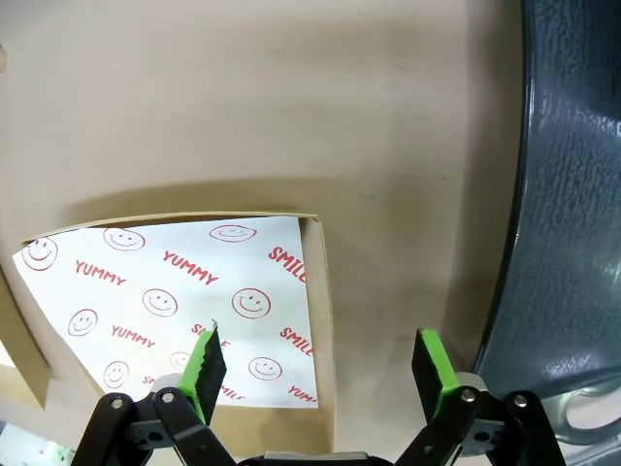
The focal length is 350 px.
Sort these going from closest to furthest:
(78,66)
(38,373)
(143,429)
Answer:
(143,429), (78,66), (38,373)

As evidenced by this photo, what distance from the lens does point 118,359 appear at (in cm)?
16.4

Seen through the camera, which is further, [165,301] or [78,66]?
[165,301]

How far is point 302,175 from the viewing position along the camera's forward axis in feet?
0.429

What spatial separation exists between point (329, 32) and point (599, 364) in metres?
0.250

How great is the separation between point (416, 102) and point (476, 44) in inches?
1.32

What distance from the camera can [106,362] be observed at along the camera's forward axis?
158 mm

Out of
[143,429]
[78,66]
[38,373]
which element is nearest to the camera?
[143,429]

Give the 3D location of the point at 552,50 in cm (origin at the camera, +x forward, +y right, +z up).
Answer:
(9.8, 9.1, 7.2)

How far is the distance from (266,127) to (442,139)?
6.6cm

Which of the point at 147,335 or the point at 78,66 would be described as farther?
the point at 147,335

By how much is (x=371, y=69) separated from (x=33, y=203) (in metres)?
0.169

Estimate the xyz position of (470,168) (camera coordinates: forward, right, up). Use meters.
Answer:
(0.127, 0.061, 0.028)

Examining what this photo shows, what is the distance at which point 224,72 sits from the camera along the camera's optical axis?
113mm

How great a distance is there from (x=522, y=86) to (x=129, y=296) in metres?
0.194

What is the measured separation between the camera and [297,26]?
10.6 cm

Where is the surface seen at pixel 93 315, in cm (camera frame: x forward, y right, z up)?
(14.5, -10.7, -3.6)

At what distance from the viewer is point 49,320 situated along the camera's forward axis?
0.409 ft

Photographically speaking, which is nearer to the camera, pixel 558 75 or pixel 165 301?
pixel 558 75

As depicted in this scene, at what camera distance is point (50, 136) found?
0.401 feet

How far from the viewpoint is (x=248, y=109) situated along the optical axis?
11.9 centimetres

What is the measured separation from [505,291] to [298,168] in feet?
0.352

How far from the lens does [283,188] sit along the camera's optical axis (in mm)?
133
